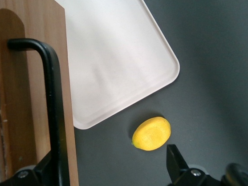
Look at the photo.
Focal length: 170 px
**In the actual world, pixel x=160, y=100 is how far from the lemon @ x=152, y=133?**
7.4 cm.

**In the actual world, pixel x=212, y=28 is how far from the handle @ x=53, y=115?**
35.0 cm.

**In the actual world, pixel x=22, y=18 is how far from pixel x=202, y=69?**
32.5 cm.

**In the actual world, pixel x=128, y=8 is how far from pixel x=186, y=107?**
24.1 cm.

